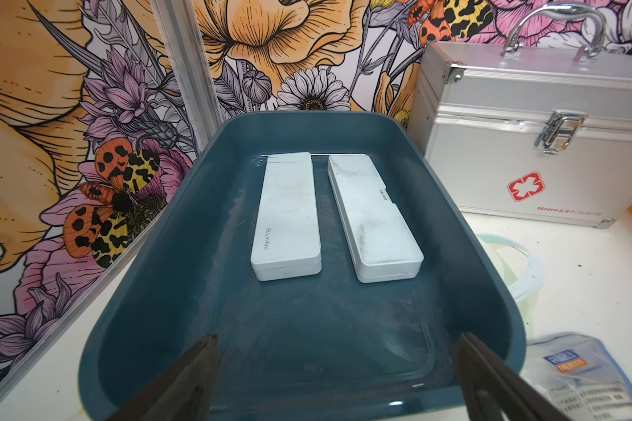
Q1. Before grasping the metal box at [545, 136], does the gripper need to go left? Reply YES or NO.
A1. NO

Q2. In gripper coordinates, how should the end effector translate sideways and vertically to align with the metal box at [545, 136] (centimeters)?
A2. right by 20.9, up by 3.8

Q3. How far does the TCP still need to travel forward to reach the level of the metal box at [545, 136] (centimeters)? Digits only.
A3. 19.2

